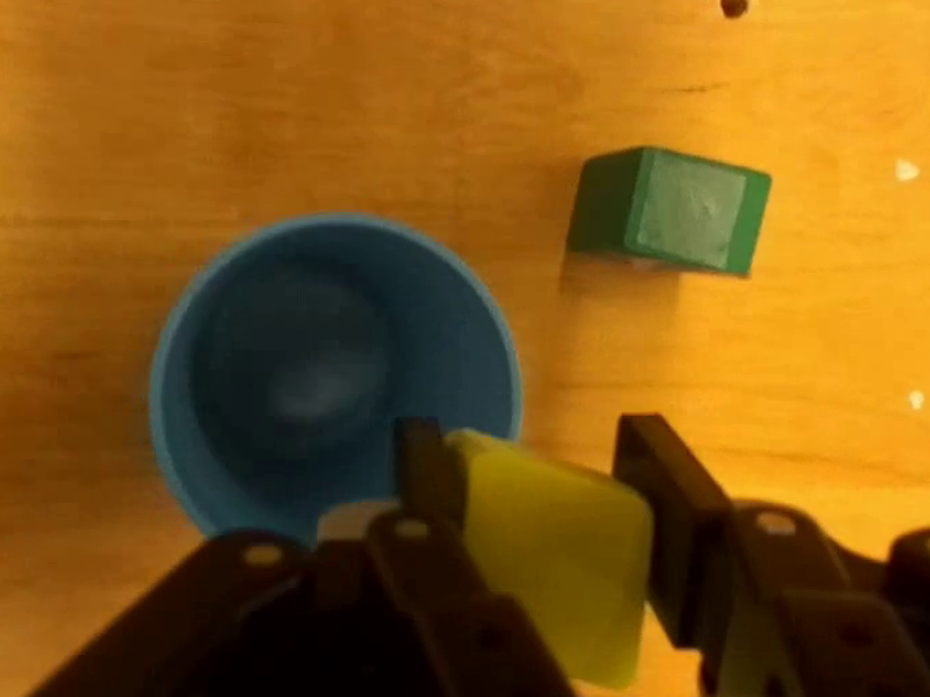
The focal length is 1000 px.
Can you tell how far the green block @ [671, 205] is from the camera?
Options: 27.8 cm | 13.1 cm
27.8 cm
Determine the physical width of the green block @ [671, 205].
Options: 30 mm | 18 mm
30 mm
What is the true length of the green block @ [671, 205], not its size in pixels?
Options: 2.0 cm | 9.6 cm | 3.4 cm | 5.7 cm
5.7 cm
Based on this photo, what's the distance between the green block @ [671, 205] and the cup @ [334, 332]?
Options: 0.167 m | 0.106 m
0.106 m
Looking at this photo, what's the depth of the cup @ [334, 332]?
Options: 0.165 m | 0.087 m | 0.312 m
0.312 m
